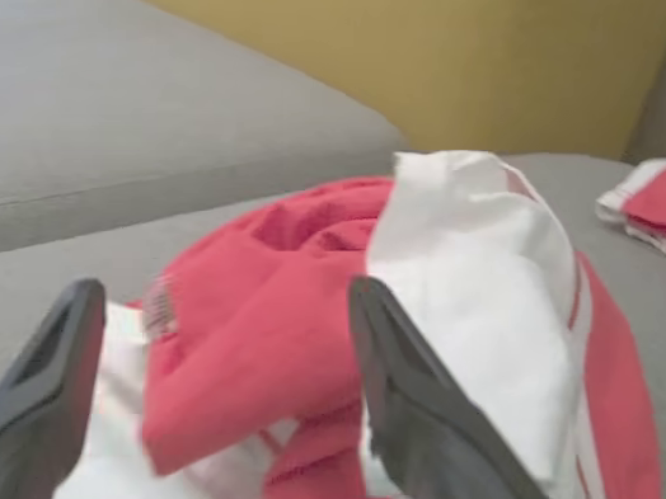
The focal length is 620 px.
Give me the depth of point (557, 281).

around 19.8 cm

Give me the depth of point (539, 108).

around 73.8 cm

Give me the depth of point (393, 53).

around 78.8 cm

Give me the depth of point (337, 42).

around 86.5 cm

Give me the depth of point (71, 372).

around 7.7 cm

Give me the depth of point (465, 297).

around 16.6 cm

